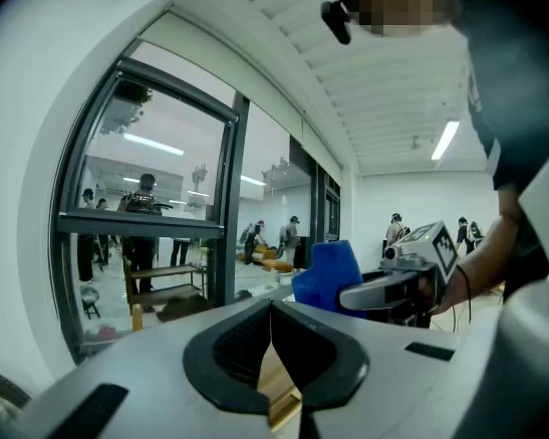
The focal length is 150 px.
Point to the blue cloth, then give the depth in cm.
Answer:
[330,272], 16.4 cm

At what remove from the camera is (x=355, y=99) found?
1.679m

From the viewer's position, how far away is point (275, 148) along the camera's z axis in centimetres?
146.2

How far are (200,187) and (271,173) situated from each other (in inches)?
28.90

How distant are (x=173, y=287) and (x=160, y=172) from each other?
71.0cm

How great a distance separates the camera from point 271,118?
1266mm

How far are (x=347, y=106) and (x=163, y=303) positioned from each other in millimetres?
3040

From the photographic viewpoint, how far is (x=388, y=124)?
194.0 cm

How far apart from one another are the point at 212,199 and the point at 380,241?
3.483 metres

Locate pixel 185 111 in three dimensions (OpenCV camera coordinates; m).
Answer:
(-0.562, -0.705, 0.770)

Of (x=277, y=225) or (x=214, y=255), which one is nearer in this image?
(x=214, y=255)

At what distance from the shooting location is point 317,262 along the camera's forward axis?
0.558 ft

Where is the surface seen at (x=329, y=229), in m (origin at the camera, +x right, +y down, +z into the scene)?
(0.970, 0.171, 2.582)

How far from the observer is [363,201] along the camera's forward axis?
333.2 centimetres

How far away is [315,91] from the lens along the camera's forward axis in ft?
5.049

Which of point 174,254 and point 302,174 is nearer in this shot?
point 174,254

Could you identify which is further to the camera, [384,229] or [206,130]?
[384,229]

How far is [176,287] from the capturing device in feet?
2.672
